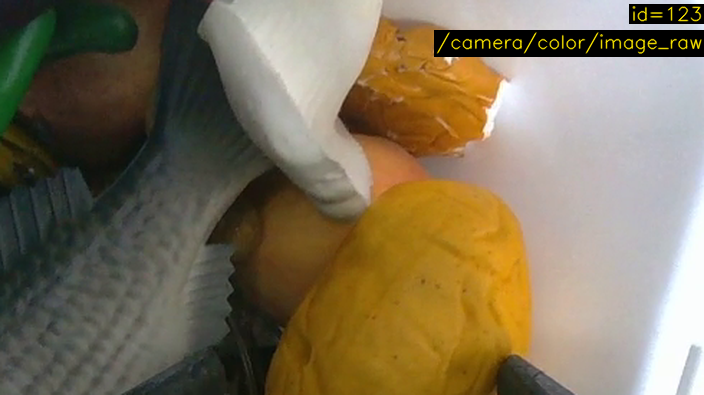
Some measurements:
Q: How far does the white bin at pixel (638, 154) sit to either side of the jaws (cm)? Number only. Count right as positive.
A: 7.1
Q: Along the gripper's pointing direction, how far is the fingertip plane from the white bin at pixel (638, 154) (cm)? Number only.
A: 4.7
